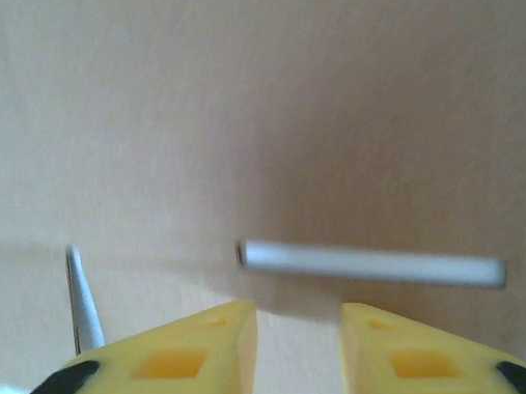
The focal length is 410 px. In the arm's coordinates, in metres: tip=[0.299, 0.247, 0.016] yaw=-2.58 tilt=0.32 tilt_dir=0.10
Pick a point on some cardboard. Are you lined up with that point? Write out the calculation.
Cardboard: at (278, 67)
Going straight down, the gripper lands at: (306, 306)
Gap right in the picture ≈ -0.005 m
Gap up in the picture ≈ 0.056 m
Picture right, in the arm's axes = (cos(yaw), sin(yaw)) = (cos(-2.58), sin(-2.58)) = (-0.846, -0.533)
Picture up, in the arm's axes = (-sin(yaw), cos(yaw)) = (0.533, -0.846)
Move = gap right × picture right + gap up × picture up = -0.005 × (-0.846, -0.533) + 0.056 × (0.533, -0.846) = (0.034, -0.045) m
Goal = tip + move = (0.299, 0.247) + (0.034, -0.045) = (0.333, 0.202) m
Distance to move = √(0.034² + (-0.045)²) = 0.056 m
Lined up (within 0.02 m)? 0.056 ≥ 0.02, so no
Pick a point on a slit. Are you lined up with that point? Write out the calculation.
Slit: at (370, 265)
Going straight down, the gripper lands at: (306, 306)
Gap right in the picture ≈ 0.016 m
Gap up in the picture ≈ 0.014 m
Picture right, in the arm's axes = (cos(yaw), sin(yaw)) = (cos(-2.58), sin(-2.58)) = (-0.846, -0.533)
Picture up, in the arm's axes = (-sin(yaw), cos(yaw)) = (0.533, -0.846)
Move = gap right × picture right + gap up × picture up = 0.016 × (-0.846, -0.533) + 0.014 × (0.533, -0.846) = (-0.006, -0.020) m
Goal = tip + move = (0.299, 0.247) + (-0.006, -0.020) = (0.293, 0.227) m
Distance to move = √((-0.006)² + (-0.020)²) = 0.021 m
Lined up (within 0.02 m)? 0.021 ≥ 0.02, so no
